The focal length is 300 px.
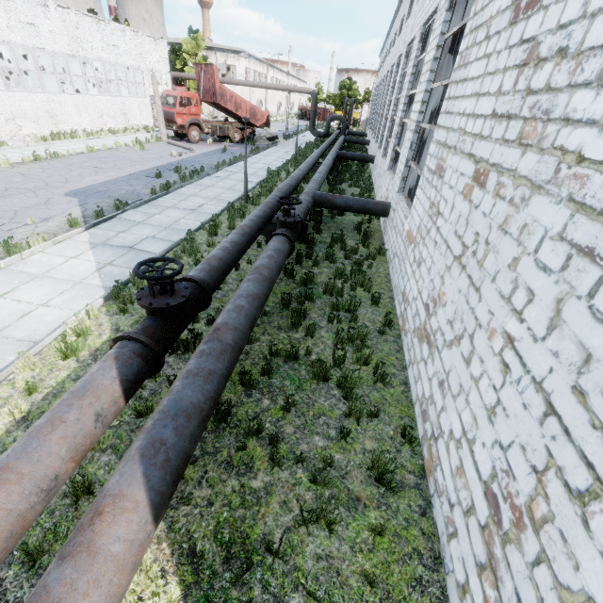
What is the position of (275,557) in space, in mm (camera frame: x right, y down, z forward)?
(-277, 2739, 3229)

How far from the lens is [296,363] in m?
5.68

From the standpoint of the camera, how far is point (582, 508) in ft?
6.11

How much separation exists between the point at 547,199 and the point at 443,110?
16.6 ft

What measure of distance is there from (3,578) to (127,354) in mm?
2289

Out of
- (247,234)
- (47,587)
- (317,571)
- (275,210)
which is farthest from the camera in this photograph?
(275,210)

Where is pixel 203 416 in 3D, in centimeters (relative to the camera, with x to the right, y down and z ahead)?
(-108, 127, 331)

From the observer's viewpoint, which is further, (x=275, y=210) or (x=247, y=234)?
(x=275, y=210)

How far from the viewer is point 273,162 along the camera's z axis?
22.9 m

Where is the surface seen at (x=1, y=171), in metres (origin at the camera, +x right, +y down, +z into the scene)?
(-13.76, -5.94, 13.82)

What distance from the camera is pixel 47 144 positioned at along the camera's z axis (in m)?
19.9

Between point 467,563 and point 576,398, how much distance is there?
6.81ft

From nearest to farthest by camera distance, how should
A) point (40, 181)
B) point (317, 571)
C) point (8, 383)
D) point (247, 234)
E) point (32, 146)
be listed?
point (317, 571), point (8, 383), point (247, 234), point (40, 181), point (32, 146)

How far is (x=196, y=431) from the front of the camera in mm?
3168

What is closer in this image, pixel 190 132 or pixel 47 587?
pixel 47 587

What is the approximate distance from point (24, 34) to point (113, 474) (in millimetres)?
29405

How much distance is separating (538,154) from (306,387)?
14.2 feet

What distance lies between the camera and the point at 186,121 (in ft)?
82.3

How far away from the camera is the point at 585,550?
5.90 feet

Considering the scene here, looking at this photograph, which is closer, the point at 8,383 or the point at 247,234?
the point at 8,383

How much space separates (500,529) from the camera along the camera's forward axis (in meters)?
2.54

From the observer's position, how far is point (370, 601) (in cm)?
304

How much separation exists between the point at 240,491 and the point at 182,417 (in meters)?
1.41
